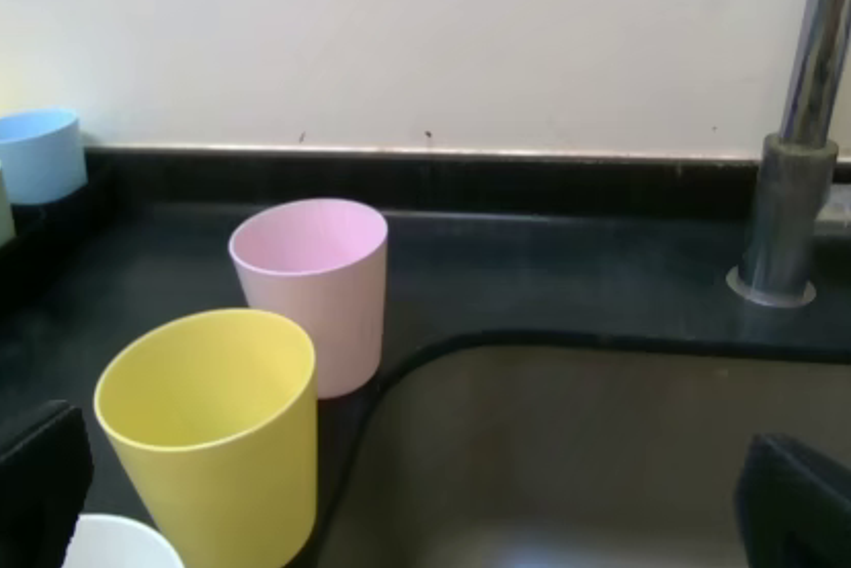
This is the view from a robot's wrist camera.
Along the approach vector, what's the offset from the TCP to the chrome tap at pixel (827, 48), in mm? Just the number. 281
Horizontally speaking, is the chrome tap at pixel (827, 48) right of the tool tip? yes
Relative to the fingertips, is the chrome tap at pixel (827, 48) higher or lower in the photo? higher
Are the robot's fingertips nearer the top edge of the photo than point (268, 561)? yes
